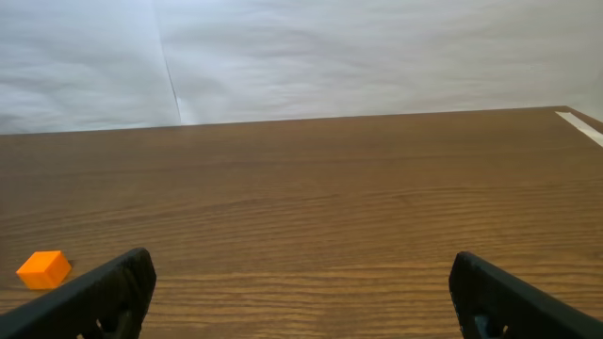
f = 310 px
**The orange cube - right of the hand or not? True or false?**
False.

**Would the hand remain short of the orange cube following a 0.06 metres forward move along its axis? True or false?**
True.

**Compute the up-down displacement of the orange cube from the gripper's pointing axis in the gripper's own frame. No need to be exact.**
0.15 metres down.

